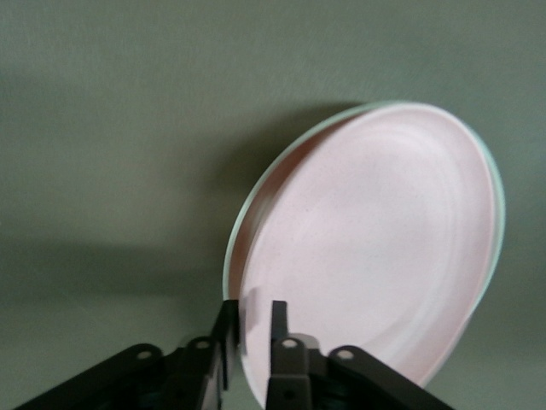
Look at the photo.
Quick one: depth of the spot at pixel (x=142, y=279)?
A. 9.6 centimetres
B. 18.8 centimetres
B

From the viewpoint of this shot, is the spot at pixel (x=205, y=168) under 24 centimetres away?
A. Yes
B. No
A

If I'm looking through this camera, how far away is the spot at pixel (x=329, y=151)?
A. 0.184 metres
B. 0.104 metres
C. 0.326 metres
A

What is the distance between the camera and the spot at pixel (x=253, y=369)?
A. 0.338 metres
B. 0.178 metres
B

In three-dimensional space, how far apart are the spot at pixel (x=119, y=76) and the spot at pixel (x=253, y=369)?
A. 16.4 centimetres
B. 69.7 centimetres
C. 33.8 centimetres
A

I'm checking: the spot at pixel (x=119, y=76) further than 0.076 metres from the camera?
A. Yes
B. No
A

